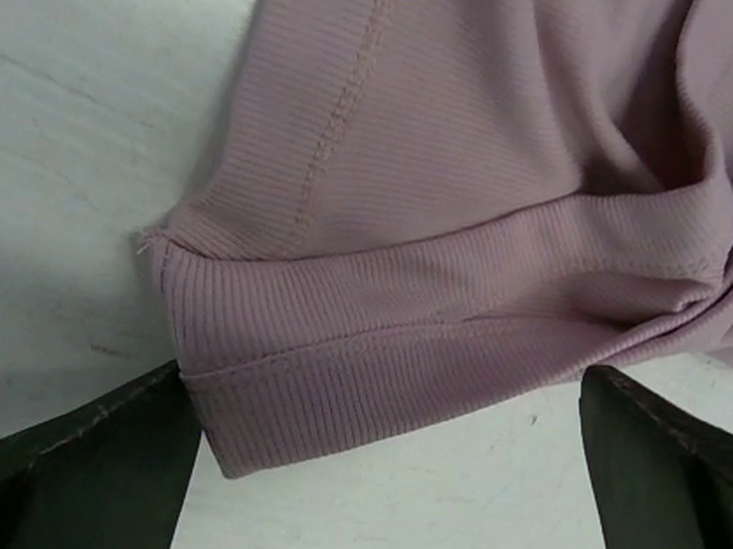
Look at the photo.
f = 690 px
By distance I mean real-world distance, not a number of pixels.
the point at (448, 144)–the point at (317, 444) distance: 3 inches
the point at (53, 528) vs the point at (317, 444) closest: the point at (53, 528)
sensor-to-point at (51, 271) distance: 5 inches
the point at (474, 296) range from camera: 6 inches
estimated depth of the point at (621, 233): 6 inches
straight-line distance the point at (474, 296) to the point at (53, 528): 4 inches
the point at (30, 319) depth estimate: 5 inches
the point at (448, 144) z distance from camera: 6 inches
